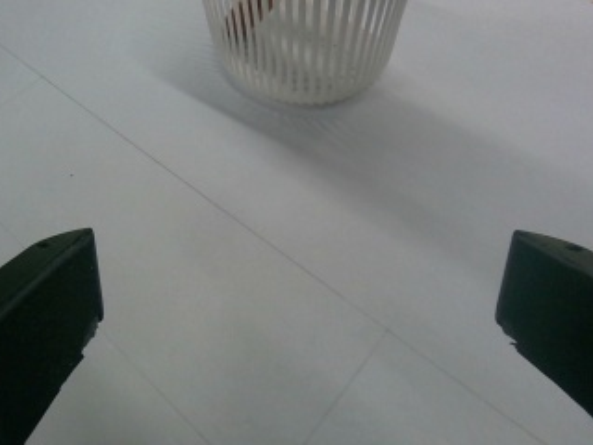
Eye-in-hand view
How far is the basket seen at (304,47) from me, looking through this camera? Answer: I'd say 22.6 centimetres.
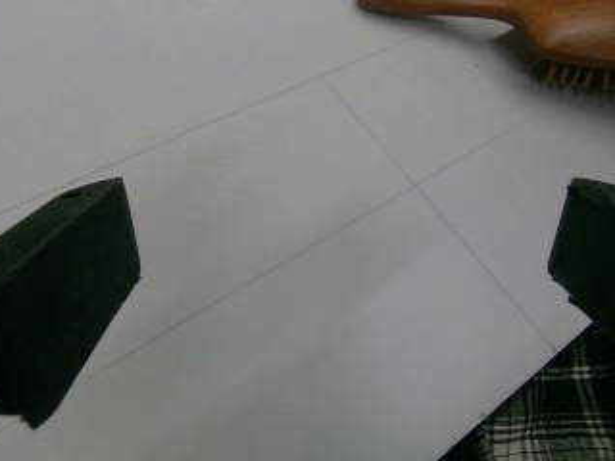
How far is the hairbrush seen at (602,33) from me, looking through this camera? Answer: I'd say 23.6 centimetres.
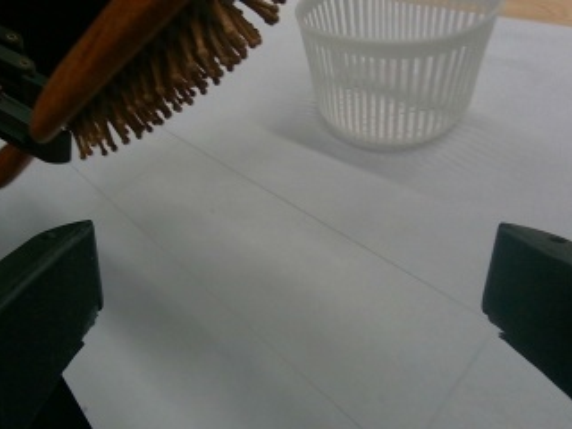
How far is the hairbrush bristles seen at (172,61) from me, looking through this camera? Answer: I'd say 12.4 centimetres.
